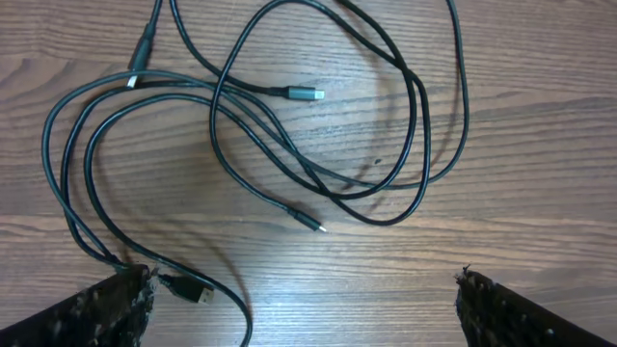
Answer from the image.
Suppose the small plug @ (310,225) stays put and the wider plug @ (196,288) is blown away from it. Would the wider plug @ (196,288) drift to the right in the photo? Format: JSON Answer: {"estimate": "no"}
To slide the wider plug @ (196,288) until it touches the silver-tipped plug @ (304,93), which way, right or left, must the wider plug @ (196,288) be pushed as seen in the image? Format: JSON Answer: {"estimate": "right"}
